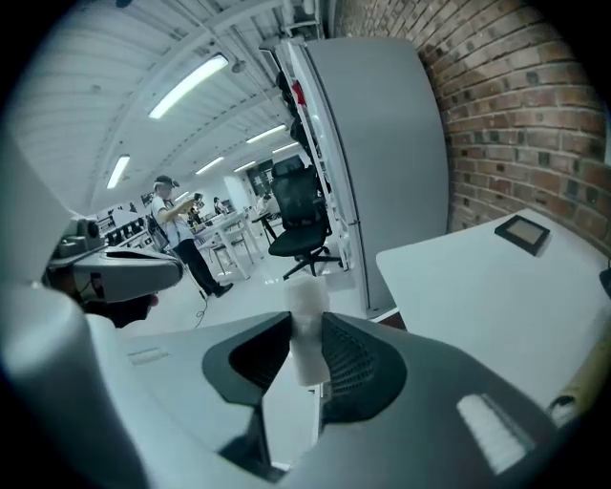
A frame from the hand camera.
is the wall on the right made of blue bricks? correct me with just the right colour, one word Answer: brown
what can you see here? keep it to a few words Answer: gripper jaws, pale object, office chair, person, white table, brick wall, ceiling lights
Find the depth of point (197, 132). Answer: About 2.323 m from the camera.
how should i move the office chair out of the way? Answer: hold it by the backrest and roll it slowly on its wheels.
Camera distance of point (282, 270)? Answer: I'd say 1.742 m.
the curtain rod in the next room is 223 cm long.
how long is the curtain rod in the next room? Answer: the curtain rod in the next room is 223 cm long.
